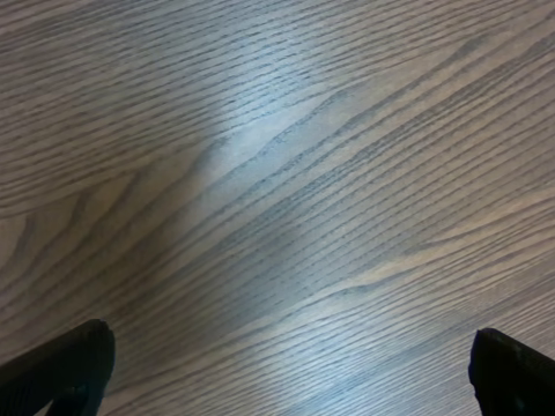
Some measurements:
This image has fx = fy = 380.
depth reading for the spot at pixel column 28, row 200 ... 21.6 centimetres
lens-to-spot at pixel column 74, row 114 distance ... 21.3 centimetres
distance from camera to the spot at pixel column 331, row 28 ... 22.8 centimetres
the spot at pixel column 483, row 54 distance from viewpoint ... 24.6 centimetres
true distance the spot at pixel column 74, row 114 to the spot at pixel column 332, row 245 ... 17.2 centimetres
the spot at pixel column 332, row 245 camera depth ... 25.1 centimetres
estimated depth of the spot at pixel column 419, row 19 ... 23.5 centimetres
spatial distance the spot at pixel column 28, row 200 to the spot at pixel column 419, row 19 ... 25.9 centimetres
